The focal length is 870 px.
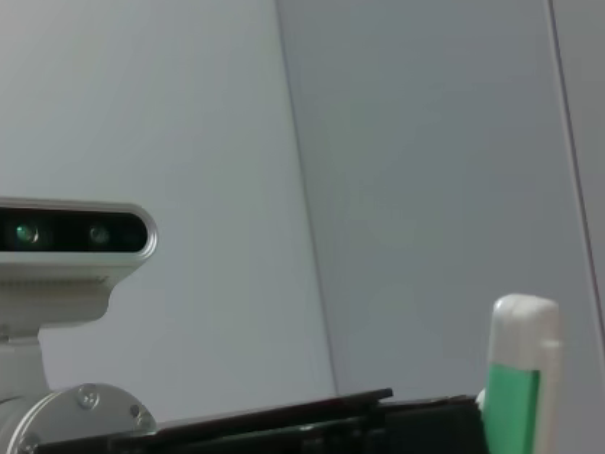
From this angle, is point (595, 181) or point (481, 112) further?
point (481, 112)

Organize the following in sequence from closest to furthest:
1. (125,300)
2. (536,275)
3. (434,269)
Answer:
(536,275) → (434,269) → (125,300)

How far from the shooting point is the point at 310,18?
0.82 meters

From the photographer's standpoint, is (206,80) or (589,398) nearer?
(589,398)

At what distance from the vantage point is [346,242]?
82.3 centimetres

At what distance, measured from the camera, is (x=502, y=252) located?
60.1 cm

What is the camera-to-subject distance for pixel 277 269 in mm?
882

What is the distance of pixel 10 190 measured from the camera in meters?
0.77

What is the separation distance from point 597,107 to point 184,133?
1.451 feet

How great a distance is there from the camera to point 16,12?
0.78 metres

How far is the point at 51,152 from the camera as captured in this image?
788 millimetres

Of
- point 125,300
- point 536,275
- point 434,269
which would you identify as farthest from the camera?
point 125,300

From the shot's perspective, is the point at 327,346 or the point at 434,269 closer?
the point at 434,269

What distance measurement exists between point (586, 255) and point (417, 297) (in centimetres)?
20.9

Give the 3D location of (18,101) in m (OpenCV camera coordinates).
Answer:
(-0.255, -0.112, 0.777)

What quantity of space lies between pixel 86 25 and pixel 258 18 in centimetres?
17.6

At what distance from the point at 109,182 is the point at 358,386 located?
0.31 metres

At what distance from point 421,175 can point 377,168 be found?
0.236 ft

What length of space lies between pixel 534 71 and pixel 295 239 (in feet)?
1.30

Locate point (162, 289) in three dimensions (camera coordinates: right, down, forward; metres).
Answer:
(-0.133, 0.060, 0.832)

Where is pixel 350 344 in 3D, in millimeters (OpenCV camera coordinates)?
(46, 113, 850)

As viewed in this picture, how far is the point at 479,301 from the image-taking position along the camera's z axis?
637mm

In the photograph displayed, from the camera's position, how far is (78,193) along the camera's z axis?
0.80 m
